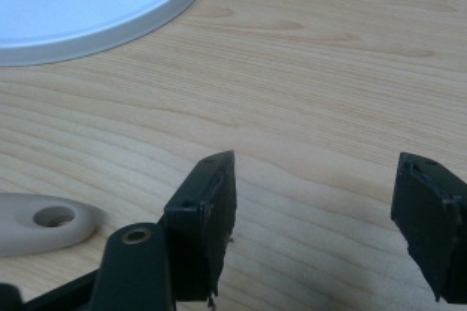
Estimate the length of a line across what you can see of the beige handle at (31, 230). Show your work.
Real span ≈ 2.2 cm
Edges: (31, 195), (31, 253)
Span in the image = 253 - 195 = 58 px
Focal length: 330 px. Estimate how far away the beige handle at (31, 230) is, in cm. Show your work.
Distance = focal length · real span / span in the image = 330 · 2.2 / 58 = 12.5 cm
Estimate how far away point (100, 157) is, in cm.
15.2
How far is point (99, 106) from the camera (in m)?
0.171
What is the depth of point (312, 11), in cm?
22.6
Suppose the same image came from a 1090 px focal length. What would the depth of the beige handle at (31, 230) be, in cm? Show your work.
Distance = focal length · real span / span in the image = 1090 · 2.2 / 58 = 41.3 cm
